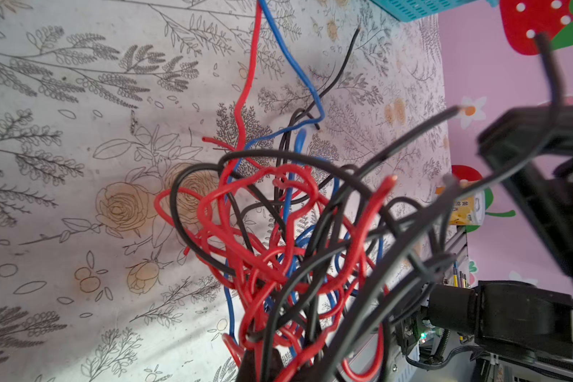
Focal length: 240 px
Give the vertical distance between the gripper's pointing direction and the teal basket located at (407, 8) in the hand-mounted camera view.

Up 18.5cm

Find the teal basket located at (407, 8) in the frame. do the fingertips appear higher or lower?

Lower

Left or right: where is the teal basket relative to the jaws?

Right

